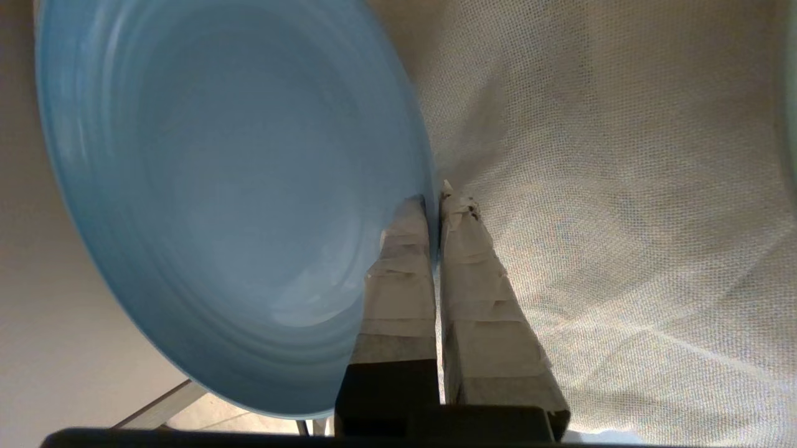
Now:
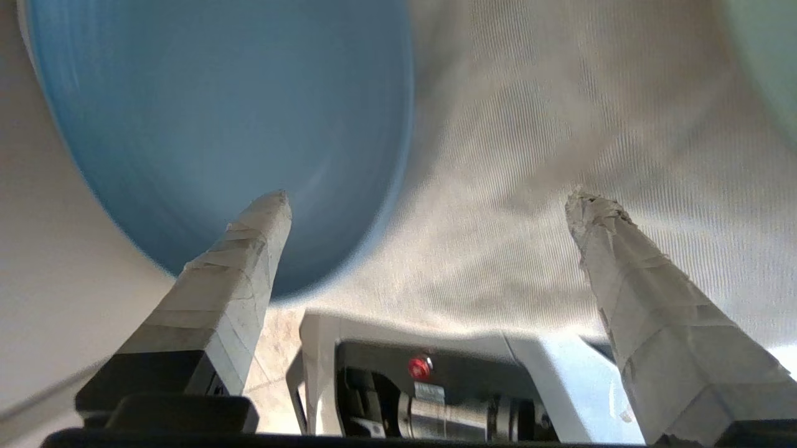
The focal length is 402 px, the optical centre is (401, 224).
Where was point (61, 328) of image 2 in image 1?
[77, 403]
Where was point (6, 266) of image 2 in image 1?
[24, 345]
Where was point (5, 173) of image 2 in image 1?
[27, 252]
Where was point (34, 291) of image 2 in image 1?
[51, 369]
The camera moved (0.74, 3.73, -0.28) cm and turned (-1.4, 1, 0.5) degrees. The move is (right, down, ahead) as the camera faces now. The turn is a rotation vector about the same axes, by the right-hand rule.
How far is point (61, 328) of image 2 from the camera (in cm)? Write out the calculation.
In image 1: (77, 403)
Lens distortion: small
Without the rotation = (77, 403) rotated by (1.4, -1, -0.5) degrees = (70, 397)
Disparity in y = 397 - 328 = 69 px
Pixels from centre = 397 - 224 = 173 px
Depth = (focal length · move down - pixels from centre · move ahead) / disparity = (402 · 3.73 - 173 · (-0.28)) / 69 = (1499.46 - (-48.44)) / 69 = 1547.9 / 69 = 22.4 cm
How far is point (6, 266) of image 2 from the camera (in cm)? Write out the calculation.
In image 1: (24, 345)
Lens distortion: small
Without the rotation = (24, 345) rotated by (1.4, -1, -0.5) degrees = (14, 340)
Disparity in y = 340 - 266 = 74 px
Pixels from centre = 340 - 224 = 116 px
Depth = (focal length · move down - pixels from centre · move ahead) / disparity = (402 · 3.73 - 116 · (-0.28)) / 74 = (1499.46 - (-32.48)) / 74 = 1531.94 / 74 = 20.7 cm
